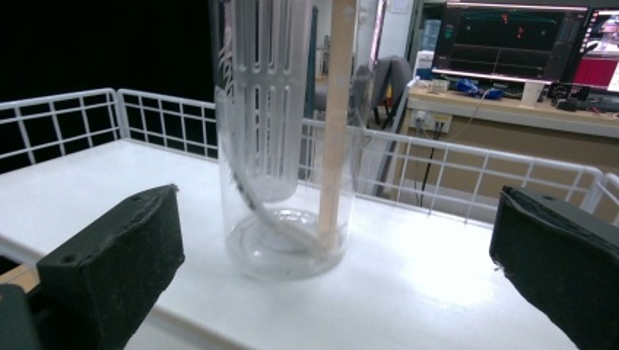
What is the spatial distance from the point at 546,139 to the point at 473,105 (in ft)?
1.00

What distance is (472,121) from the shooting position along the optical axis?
135.4 cm

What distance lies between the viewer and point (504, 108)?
127.9cm

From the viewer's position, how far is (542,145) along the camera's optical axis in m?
1.27

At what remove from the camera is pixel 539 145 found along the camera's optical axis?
1277mm

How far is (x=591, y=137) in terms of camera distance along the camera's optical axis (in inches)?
47.10

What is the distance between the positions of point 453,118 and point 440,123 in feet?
0.18

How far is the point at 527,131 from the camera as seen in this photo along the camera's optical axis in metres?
1.28

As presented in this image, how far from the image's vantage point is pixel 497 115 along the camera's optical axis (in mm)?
1300

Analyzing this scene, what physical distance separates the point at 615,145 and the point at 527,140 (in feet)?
0.90

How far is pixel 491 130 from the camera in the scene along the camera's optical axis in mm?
1333

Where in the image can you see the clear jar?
(282, 146)

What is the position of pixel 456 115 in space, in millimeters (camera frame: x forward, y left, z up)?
(1370, -638, 255)

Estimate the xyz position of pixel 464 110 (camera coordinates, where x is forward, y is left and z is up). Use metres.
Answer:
(1.343, -0.663, 0.275)
